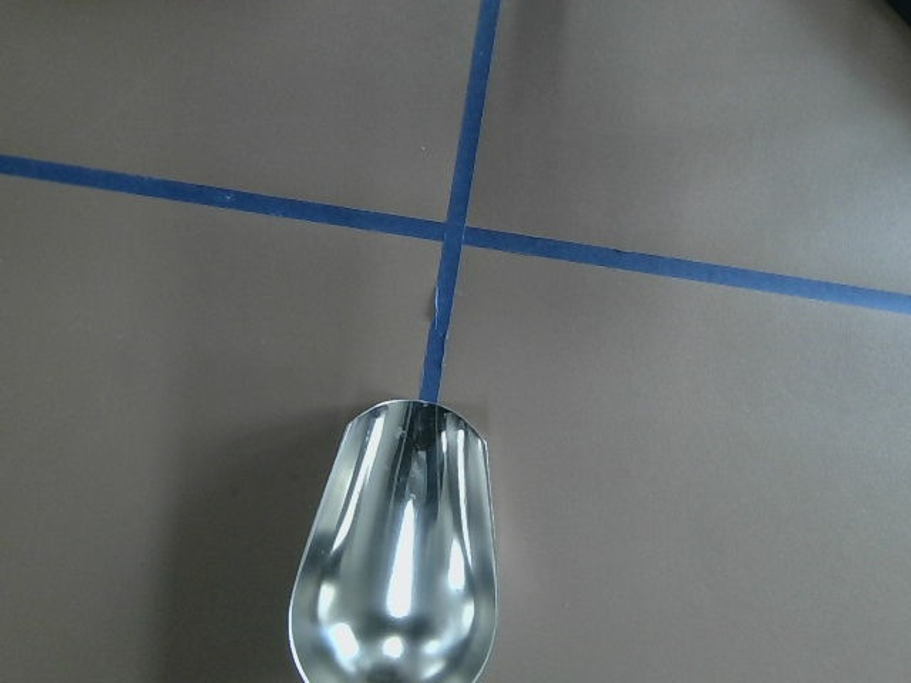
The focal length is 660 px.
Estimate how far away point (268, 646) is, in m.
0.344
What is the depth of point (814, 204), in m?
0.346
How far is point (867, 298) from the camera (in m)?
0.348
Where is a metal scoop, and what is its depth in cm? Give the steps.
Position in the image: (393, 598)
Endpoints: (308, 541), (493, 541)
Size in pixels = 493 - 308 = 185 px
Physical size ≈ 9.0 cm
Distance from the camera = focal length * physical size / size in pixels = 660 * 9.0 / 185 = 32.1 cm
